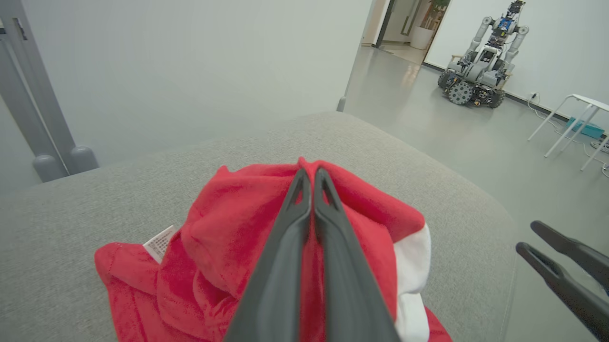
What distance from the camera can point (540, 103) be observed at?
2718 mm

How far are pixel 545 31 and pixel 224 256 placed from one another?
396.4 centimetres

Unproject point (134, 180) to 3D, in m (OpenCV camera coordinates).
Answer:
(-0.220, 0.022, 0.297)

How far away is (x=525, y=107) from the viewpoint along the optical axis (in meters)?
2.779

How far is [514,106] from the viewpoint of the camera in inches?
107.19

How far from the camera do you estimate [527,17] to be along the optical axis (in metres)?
2.552

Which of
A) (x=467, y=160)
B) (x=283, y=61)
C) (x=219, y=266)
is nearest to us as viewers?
(x=219, y=266)

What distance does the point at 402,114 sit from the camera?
1.919 meters

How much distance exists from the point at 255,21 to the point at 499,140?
2096 mm

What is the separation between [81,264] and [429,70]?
13.397 feet

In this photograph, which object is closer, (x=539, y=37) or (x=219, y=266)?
(x=219, y=266)

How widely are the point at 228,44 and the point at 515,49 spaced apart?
288.3 centimetres

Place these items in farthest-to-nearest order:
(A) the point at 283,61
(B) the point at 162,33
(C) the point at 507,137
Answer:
(C) the point at 507,137 > (A) the point at 283,61 > (B) the point at 162,33

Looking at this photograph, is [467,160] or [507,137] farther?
[507,137]

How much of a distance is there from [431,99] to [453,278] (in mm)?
2452

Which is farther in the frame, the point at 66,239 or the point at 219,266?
the point at 66,239

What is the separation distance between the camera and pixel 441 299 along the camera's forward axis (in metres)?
0.256

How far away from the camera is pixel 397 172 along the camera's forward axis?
0.435 m

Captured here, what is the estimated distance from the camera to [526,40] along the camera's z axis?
8.582 feet

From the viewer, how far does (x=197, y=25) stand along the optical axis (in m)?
0.533

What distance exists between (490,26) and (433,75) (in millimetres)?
784

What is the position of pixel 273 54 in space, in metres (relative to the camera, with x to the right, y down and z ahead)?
(-0.096, -0.339, 0.716)

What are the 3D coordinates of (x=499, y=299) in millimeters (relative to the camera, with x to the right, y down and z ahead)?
(246, 172, 280)
